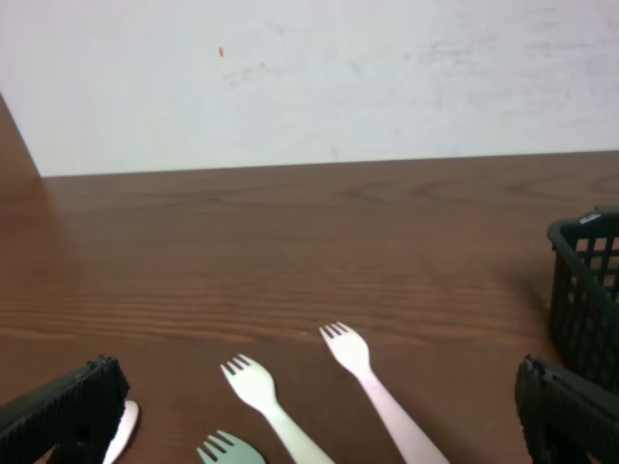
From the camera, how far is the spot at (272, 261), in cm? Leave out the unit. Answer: 42.6
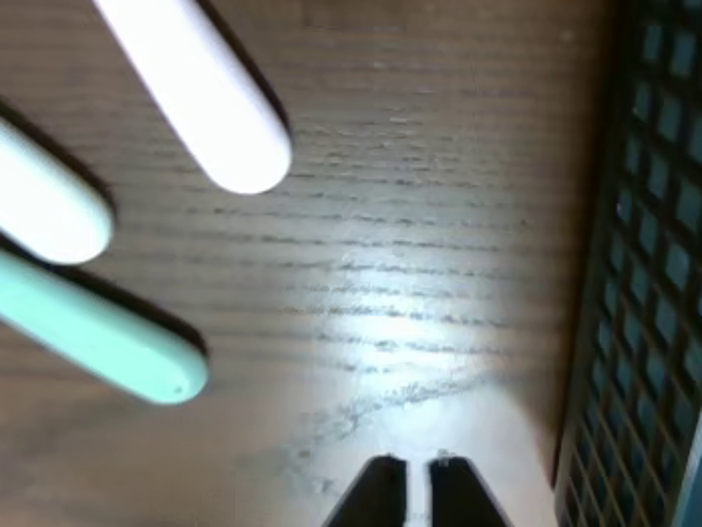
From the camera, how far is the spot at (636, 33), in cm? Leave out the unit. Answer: 14.1
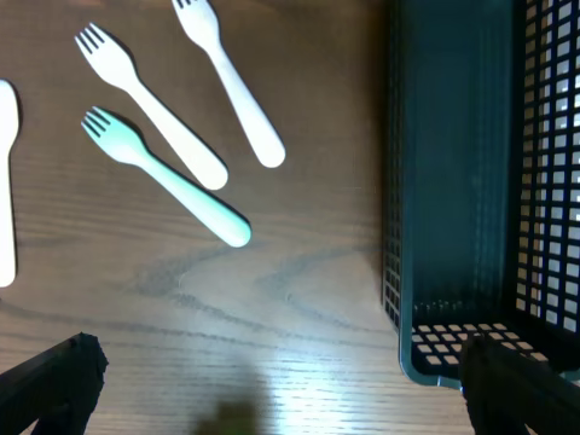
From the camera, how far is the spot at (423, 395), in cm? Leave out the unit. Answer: 33.5
